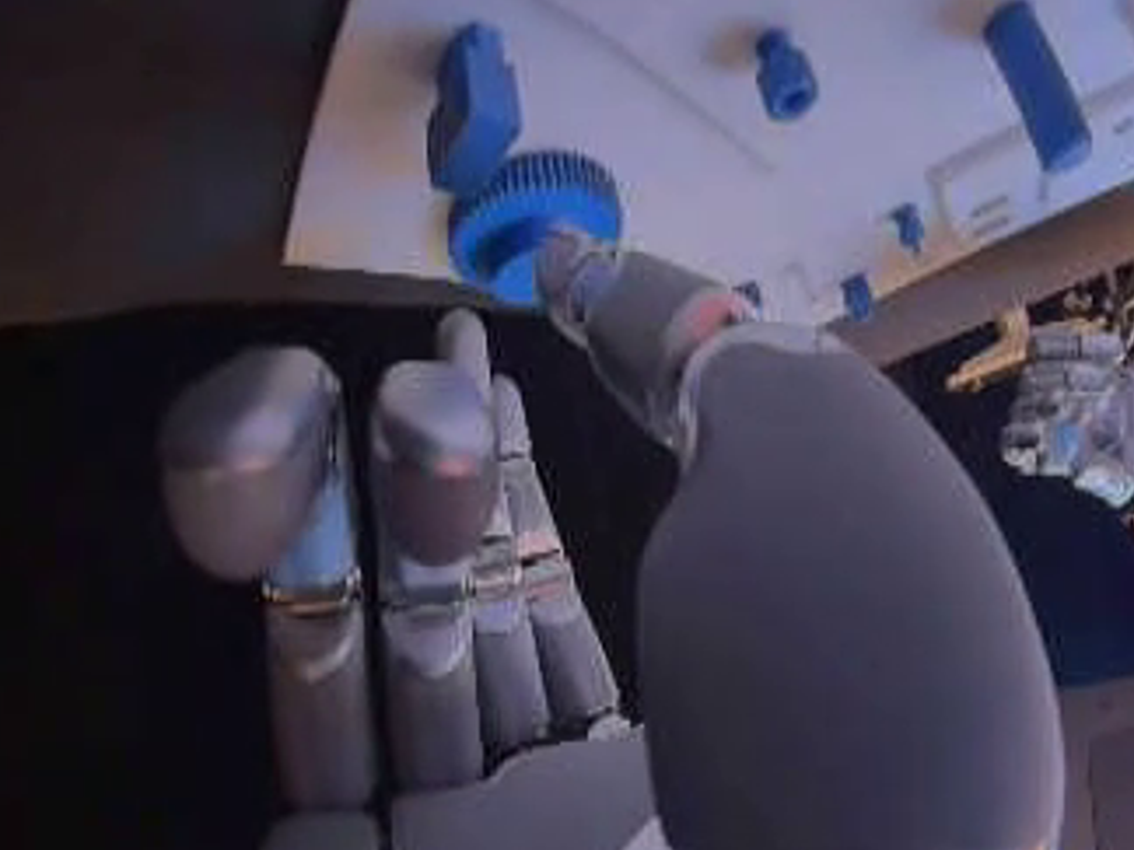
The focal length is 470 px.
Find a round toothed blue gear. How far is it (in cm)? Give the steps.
Pixel: (495, 236)
Opposite edges: (462, 277), (600, 169)
Size in the image = √((600 - 462)² + (277 - 169)²) = 175 px
True size ≈ 5.2 cm
Distance from the camera = focal length × true size / size in the image = 470 × 5.2 / 175 = 14.0 cm
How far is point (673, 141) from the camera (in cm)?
13.2
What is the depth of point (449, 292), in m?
0.186
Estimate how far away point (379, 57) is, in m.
0.081
